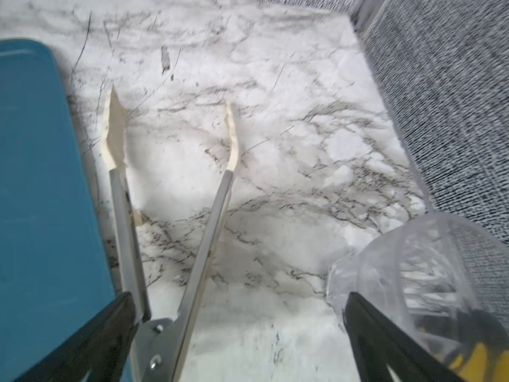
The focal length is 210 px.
From the fingertips, the distance to the blue tray @ (29, 283) comes to 15.8 cm.
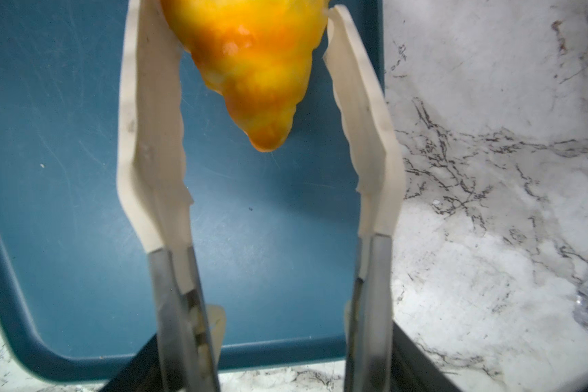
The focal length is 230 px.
From the fingertips, the distance to the ridged golden croissant @ (250, 28) comes to 10.2 cm.
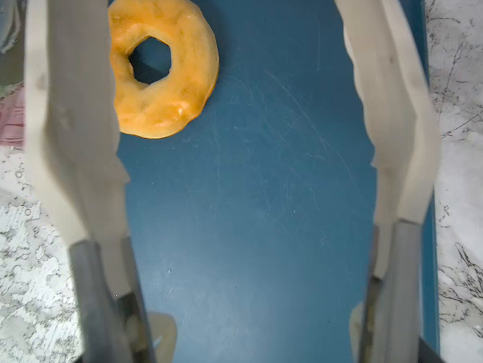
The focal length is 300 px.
From the fingertips, the distance to the blue tray @ (252, 193) comes to 14.8 cm.
